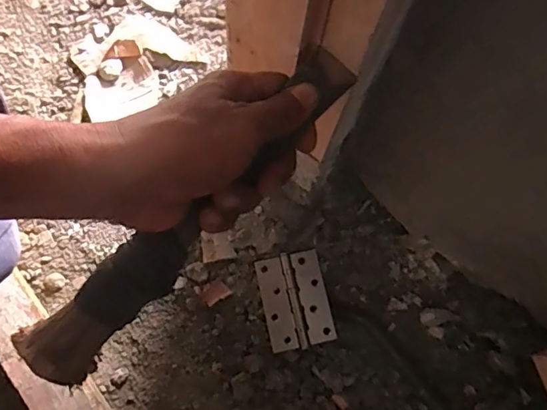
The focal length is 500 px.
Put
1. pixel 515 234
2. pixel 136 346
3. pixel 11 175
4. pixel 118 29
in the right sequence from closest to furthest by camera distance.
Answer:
pixel 11 175 < pixel 515 234 < pixel 136 346 < pixel 118 29

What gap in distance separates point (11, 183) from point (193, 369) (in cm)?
36.5

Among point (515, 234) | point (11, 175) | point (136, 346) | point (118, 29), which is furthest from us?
point (118, 29)

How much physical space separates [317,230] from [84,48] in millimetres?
401

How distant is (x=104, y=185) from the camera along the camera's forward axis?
24.5 cm

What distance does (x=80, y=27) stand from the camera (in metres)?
0.683

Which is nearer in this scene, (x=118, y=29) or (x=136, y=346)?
(x=136, y=346)

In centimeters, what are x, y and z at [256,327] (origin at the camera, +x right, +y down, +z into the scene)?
(-1.9, 13.6, 55.5)

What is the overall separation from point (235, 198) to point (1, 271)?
0.649 ft

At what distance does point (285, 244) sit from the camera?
55.7 cm

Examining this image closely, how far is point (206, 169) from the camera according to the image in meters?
0.256

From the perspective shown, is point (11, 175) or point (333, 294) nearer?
point (11, 175)

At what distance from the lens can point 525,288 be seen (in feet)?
1.508

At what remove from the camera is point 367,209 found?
0.584 m

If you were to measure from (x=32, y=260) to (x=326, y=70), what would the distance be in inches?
17.10

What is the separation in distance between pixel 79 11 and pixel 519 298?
2.129ft

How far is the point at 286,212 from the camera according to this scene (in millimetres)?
562

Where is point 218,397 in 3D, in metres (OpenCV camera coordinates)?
(-0.059, 0.207, 0.537)

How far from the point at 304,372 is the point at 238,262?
13.8 cm

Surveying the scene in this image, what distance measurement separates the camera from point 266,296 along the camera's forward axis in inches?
21.81

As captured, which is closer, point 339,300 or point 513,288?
point 513,288

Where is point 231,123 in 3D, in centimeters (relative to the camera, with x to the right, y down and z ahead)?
(-2.1, -4.1, 25.3)

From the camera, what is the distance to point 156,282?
28.8 cm
